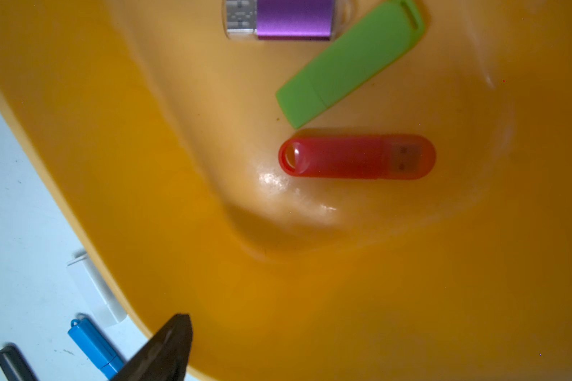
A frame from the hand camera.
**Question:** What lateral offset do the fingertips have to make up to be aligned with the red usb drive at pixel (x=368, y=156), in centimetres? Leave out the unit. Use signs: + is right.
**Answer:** +4.3

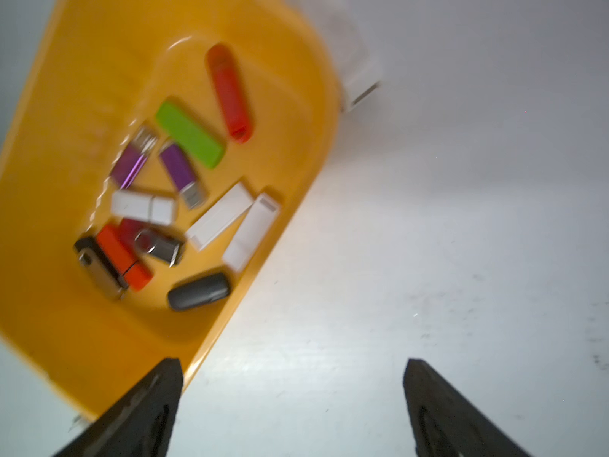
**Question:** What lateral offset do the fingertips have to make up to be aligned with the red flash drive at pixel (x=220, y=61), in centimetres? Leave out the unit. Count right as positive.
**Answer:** -4.4

